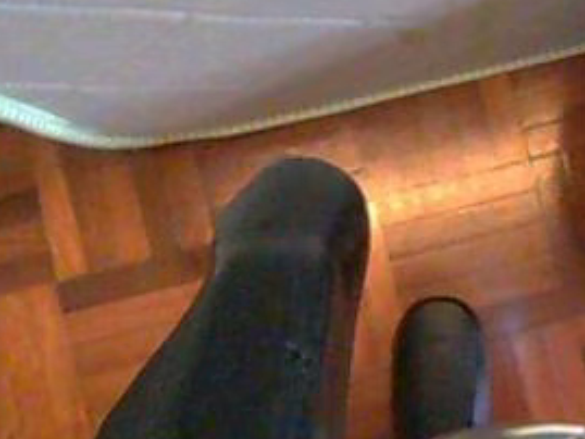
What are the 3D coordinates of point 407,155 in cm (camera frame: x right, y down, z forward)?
(8.5, -4.7, 64.3)

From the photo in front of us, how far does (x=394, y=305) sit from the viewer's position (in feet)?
2.087

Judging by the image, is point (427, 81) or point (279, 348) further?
point (427, 81)

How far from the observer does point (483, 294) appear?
0.631m

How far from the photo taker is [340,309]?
0.077 meters

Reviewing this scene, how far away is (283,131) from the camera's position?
651mm

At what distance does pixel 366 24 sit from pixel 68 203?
34.8cm

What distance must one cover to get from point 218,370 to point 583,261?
602mm

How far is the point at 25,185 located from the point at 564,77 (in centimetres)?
41.0

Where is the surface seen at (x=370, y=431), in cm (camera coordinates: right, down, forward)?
(5.7, 15.1, 63.4)

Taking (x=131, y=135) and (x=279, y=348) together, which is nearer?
(x=279, y=348)

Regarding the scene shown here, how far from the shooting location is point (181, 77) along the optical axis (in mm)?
435

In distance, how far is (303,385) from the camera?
0.065 meters

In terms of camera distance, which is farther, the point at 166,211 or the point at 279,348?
the point at 166,211

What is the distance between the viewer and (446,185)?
0.641m

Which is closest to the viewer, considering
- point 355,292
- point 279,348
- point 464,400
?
point 279,348

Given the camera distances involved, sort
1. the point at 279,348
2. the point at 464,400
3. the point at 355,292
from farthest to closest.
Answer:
the point at 464,400
the point at 355,292
the point at 279,348

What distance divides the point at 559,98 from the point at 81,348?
1.307ft

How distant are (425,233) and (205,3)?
1.133 ft

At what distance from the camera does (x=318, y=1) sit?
0.354 m

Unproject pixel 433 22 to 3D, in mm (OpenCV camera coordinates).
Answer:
(70, -98, 426)

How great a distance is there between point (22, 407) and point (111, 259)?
123 mm

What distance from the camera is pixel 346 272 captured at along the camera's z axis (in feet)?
0.271
